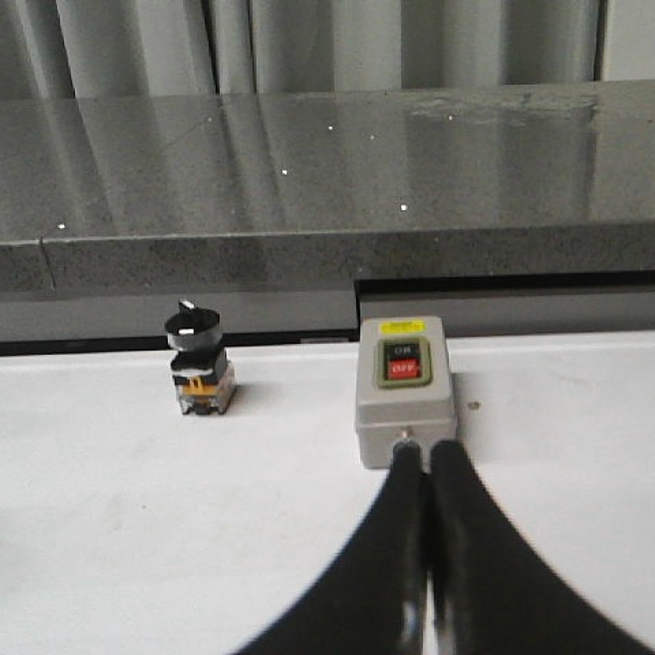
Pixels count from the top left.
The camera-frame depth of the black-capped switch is 44 cm.
